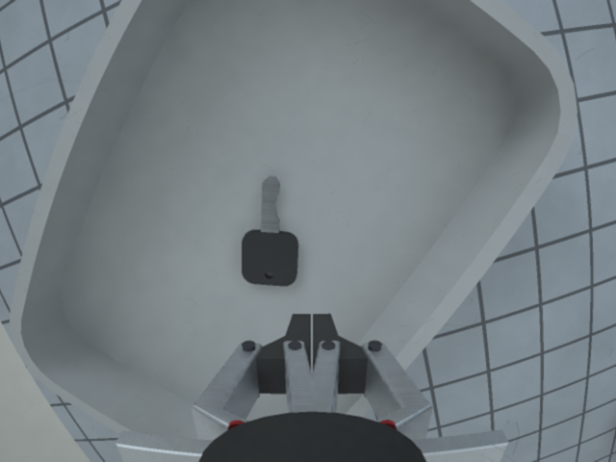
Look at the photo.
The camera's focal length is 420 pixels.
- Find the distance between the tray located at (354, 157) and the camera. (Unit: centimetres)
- 18.4 centimetres
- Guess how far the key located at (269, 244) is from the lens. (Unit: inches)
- 7.7 inches
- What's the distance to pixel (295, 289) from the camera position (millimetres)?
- 205 millimetres
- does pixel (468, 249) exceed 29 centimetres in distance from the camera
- No
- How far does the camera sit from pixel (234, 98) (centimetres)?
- 17.8 centimetres
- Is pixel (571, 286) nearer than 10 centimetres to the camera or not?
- No
